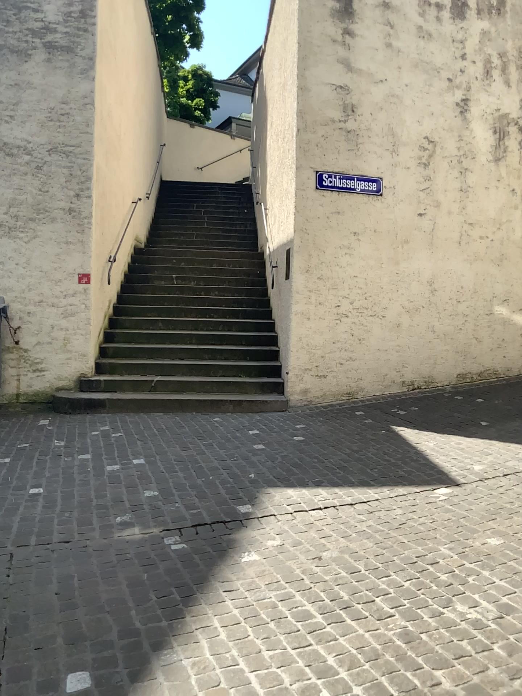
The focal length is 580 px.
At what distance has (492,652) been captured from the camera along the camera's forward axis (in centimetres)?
228

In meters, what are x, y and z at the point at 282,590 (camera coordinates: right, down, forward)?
(0.10, 1.17, 2.77)

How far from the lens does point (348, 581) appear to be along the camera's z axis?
2834 mm

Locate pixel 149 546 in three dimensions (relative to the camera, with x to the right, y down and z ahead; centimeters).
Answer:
(-64, 114, 330)

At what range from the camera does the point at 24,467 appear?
4664 mm

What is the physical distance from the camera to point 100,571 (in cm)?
300

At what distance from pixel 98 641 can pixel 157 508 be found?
5.11 feet

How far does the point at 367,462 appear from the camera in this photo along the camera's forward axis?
190 inches

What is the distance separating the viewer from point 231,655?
224 cm

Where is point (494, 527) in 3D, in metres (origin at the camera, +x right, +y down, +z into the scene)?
(1.39, 1.08, 3.46)

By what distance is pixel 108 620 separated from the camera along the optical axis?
8.25 ft

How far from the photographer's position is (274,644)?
2.31 meters

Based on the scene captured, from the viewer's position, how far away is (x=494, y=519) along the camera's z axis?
3596 mm

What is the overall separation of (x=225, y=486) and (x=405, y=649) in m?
2.22
